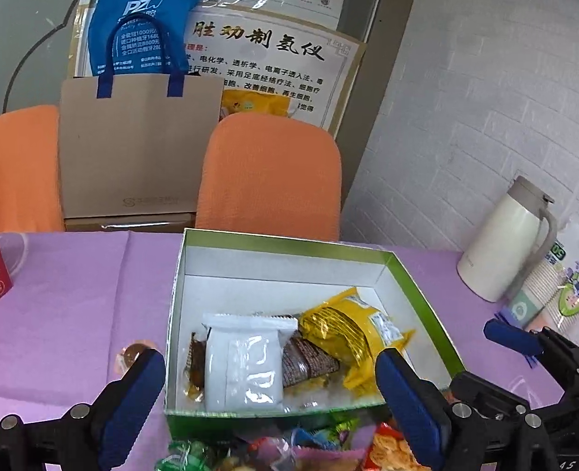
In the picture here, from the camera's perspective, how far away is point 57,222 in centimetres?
60.3

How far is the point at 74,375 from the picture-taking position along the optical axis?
0.182 metres

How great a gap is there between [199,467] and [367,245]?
46.0cm

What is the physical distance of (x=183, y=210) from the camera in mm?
754

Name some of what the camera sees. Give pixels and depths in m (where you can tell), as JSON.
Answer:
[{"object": "white jug", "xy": [505, 243], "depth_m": 0.440}, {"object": "yellow bag", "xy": [342, 331], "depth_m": 0.234}, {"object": "paper bag", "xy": [134, 145], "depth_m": 0.608}, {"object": "small jelly cup", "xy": [131, 352]}, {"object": "green box", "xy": [417, 303], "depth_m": 0.321}, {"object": "white pouch", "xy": [243, 366], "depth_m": 0.195}]

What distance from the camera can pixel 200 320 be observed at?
0.936 feet

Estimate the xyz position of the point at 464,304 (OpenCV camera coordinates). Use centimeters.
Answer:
(33.2, 11.7, 45.4)

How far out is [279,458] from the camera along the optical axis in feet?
0.405

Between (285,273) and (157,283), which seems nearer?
(157,283)

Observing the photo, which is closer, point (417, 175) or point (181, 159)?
point (181, 159)

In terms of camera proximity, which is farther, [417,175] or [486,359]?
[417,175]

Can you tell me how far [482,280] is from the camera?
48.5cm

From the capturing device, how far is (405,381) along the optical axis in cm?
8.3

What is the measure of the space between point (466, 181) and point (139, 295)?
77.1 centimetres

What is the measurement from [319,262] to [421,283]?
0.227m

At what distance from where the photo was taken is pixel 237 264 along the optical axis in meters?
0.342

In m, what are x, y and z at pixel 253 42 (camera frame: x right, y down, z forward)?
(-0.102, -0.627, 0.763)

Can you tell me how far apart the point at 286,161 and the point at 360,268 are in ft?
1.260
